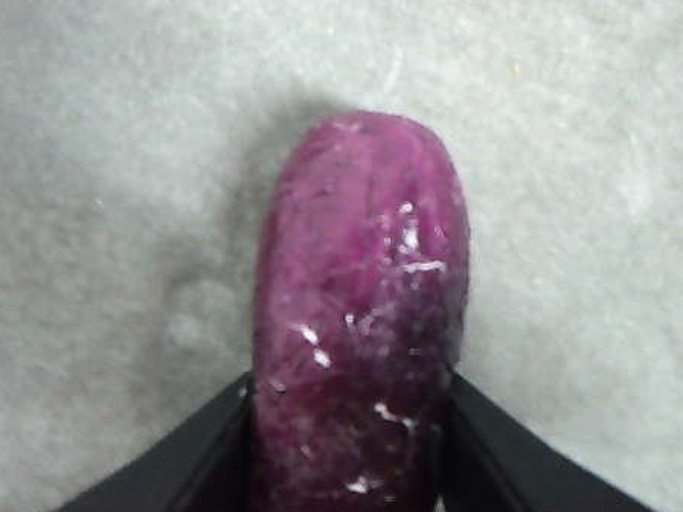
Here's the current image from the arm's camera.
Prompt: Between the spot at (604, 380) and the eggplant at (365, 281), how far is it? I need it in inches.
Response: 3.1 inches

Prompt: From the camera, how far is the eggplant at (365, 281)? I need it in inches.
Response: 3.9 inches

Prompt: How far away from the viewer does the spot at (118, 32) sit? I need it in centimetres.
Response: 15.8 centimetres

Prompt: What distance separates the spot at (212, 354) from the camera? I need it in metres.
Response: 0.152 metres

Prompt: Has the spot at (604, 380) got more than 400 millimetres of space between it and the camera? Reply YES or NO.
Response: NO

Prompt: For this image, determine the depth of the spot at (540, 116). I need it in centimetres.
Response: 15.6 centimetres

